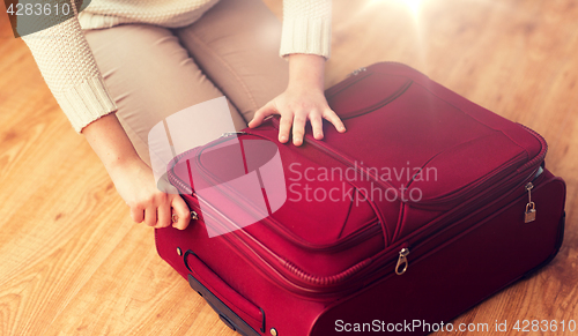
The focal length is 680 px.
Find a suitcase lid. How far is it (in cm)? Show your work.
Position in the image: (356, 178)
Edges: (193, 223), (540, 136)
Span in pixels = √((540 − 193)² + (223 − 136)²) = 358 px
Physical span ≈ 50.2 cm
Depth = focal length × physical span ÷ span in pixels = 680 × 50.2 ÷ 358 = 95.4 cm
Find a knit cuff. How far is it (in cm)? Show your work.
Position in the image: (87, 103)
Edges: (65, 113), (108, 91)
Span in pixels = √((108 − 65)² + (113 − 91)²) = 48 px
Physical span ≈ 7.2 cm
Depth = focal length × physical span ÷ span in pixels = 680 × 7.2 ÷ 48 = 102.0 cm
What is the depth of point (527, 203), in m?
1.009
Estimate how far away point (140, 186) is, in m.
0.987
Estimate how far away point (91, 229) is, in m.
1.258
